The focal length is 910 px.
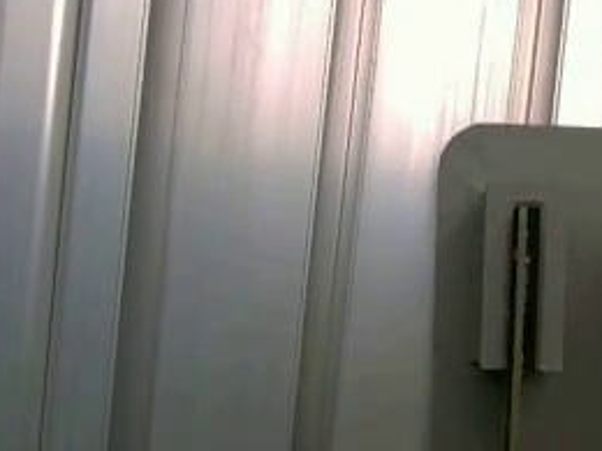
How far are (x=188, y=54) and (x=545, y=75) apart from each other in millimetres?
77

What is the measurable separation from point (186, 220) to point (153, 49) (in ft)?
0.125

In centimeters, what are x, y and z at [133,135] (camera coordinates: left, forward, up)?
(3.5, 20.7, 1.9)

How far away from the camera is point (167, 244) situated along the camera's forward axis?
204 millimetres

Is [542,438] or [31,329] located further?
[31,329]

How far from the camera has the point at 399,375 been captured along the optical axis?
191 millimetres

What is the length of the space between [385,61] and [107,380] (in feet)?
0.298

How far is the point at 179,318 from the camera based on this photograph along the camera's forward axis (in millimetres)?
201

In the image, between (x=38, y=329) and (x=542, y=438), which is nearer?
(x=542, y=438)

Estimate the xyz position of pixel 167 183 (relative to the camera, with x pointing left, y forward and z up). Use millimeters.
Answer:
(28, 205, 8)

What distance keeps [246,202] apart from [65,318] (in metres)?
0.046

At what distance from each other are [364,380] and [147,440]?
0.161 feet

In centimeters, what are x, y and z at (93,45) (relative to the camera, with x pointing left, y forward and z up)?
(4.3, 21.0, 3.8)

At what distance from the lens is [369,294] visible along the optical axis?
0.194 meters

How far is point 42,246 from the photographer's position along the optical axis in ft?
0.681

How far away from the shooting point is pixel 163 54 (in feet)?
0.687

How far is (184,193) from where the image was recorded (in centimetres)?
20.4

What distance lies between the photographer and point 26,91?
211mm

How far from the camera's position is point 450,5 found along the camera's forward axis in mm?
199

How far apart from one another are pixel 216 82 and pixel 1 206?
54 millimetres
